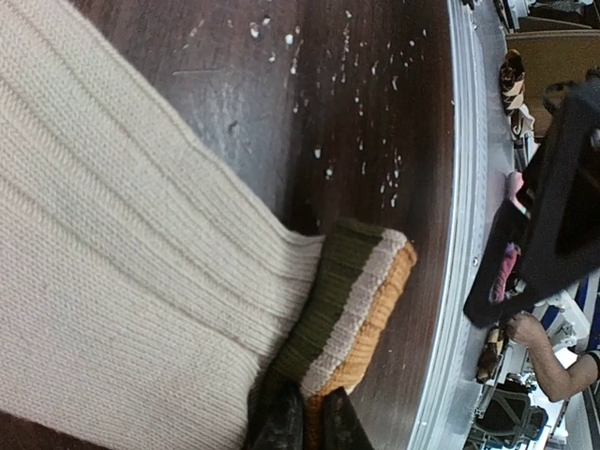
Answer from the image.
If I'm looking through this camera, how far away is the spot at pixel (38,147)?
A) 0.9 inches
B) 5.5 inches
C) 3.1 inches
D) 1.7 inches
D
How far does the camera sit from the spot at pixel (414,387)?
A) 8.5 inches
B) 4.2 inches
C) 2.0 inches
A
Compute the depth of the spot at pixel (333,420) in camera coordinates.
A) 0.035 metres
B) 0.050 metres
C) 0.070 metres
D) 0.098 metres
C
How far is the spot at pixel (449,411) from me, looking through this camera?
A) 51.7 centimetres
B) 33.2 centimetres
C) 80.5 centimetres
B
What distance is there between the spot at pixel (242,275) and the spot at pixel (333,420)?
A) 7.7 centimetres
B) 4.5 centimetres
B
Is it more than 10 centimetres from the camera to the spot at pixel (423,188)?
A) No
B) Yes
B
